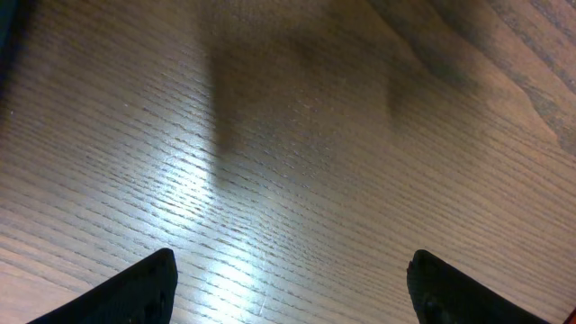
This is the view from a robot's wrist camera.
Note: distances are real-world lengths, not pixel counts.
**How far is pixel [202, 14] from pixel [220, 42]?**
Around 13 mm.

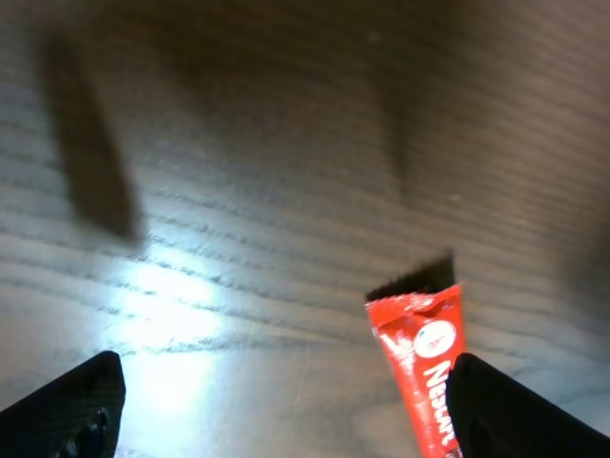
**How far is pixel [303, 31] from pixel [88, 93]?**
Around 55 mm.

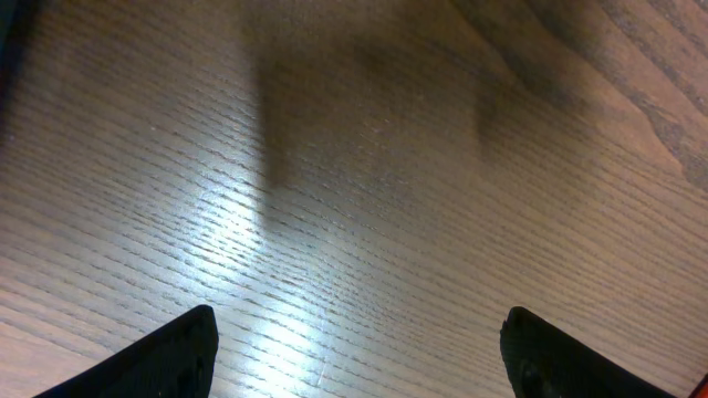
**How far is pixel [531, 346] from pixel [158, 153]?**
Around 135 mm.

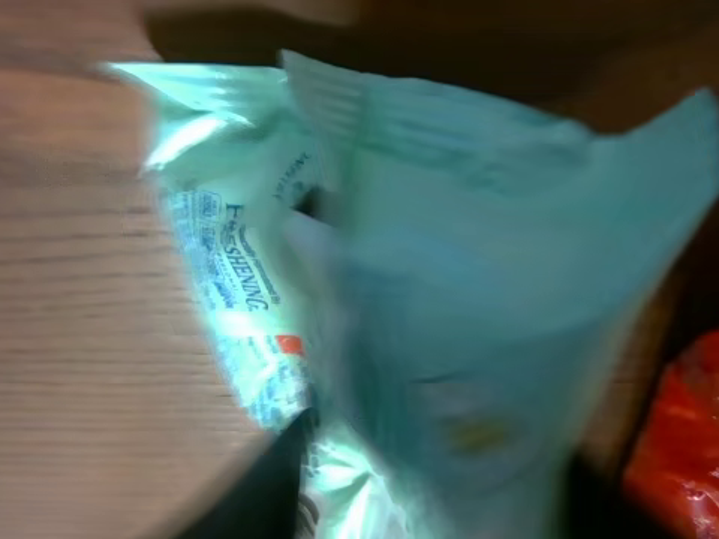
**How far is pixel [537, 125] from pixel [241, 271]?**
Around 61 mm.

